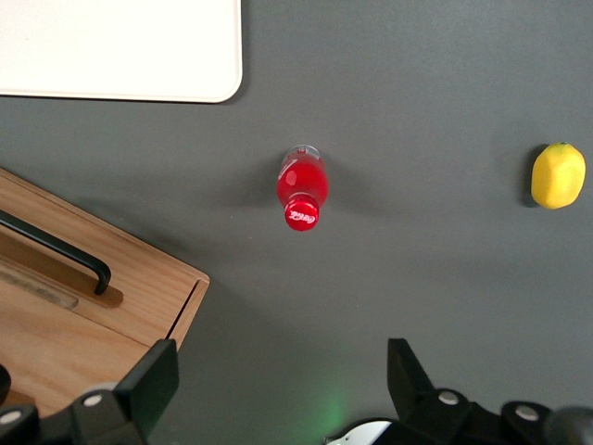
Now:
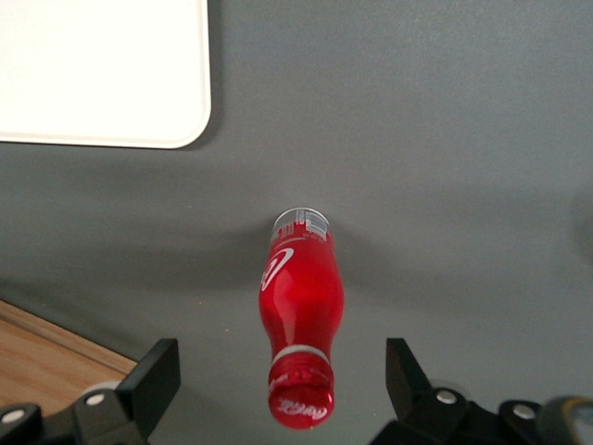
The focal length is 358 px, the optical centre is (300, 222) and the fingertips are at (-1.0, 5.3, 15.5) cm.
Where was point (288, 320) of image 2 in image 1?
[293, 185]
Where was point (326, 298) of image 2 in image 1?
[316, 179]
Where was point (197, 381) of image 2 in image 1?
[228, 277]
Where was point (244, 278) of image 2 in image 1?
[263, 198]
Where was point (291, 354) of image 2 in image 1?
[295, 195]
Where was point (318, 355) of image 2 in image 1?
[312, 197]
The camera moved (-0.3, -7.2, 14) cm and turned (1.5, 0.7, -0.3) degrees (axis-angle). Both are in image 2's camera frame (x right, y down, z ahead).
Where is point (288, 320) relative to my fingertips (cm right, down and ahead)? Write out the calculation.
Same point in image 1: (293, 185)
Lens distortion: small
Corrected for the turn = (293, 185) rotated by (-1.5, -0.7, 0.3) degrees = (289, 194)
Parallax in y = 194 − 320 = -126 px
Pixels from centre = 194 − 222 = -28 px
Depth = (focal length × move down − pixels from centre × move ahead) ÷ parallax = (358 × (-7.2) − (-28) × 14) ÷ (-126) = (-2577.6 − (-392)) ÷ (-126) = -2185.6 ÷ (-126) = 17.3 cm
Right of the camera = (x − centre x) × depth ÷ focal length = (288 − 300) × 17.3 ÷ 358 = -0.6 cm
Down from the camera = (y − centre y) × depth ÷ focal length = (320 − 222) × 17.3 ÷ 358 = 4.7 cm
From the fingertips = (right, down, depth) − fingertips = (-0.6, 4.7, 17.3) − (-1.0, 5.3, 15.5) = (0.4, -0.6, 1.8) cm
If I closed now, would that point be between the fingertips? no
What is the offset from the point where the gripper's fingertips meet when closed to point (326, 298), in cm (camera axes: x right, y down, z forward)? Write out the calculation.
Same point in image 1: (316, 179)
Lens distortion: small
Corrected for the turn = (316, 179) rotated by (-1.5, -0.7, 0.3) degrees = (312, 189)
Parallax in y = 189 − 298 = -109 px
Pixels from centre = 189 − 222 = -33 px
Depth = (focal length × move down − pixels from centre × move ahead) ÷ parallax = (358 × (-7.2) − (-33) × 14) ÷ (-109) = (-2577.6 − (-462)) ÷ (-109) = -2115.6 ÷ (-109) = 19.4 cm
Right of the camera = (x − centre x) × depth ÷ focal length = (326 − 300) × 19.4 ÷ 358 = 1.4 cm
Down from the camera = (y − centre y) × depth ÷ focal length = (298 − 222) × 19.4 ÷ 358 = 4.1 cm
From the fingertips = (right, down, depth) − fingertips = (1.4, 4.1, 19.4) − (-1.0, 5.3, 15.5) = (2.4, -1.2, 3.9) cm
If I closed now, would that point be between the fingertips? no
